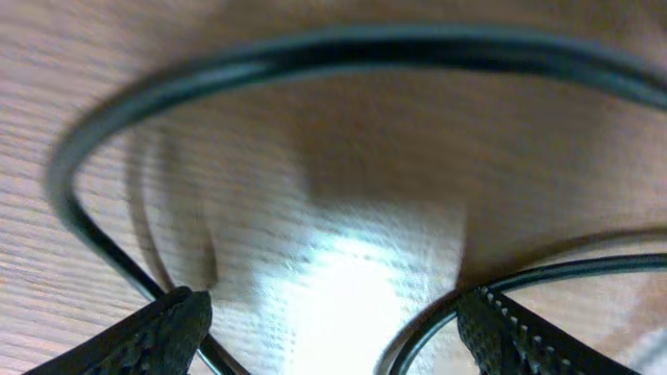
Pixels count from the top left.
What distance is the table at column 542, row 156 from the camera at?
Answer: 8.4 cm
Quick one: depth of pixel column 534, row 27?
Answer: 7.3 cm
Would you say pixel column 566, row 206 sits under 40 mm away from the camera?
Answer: No
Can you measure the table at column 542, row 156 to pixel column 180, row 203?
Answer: 9.4 cm
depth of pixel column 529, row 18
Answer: 7.2 cm
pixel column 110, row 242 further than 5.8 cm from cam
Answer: Yes
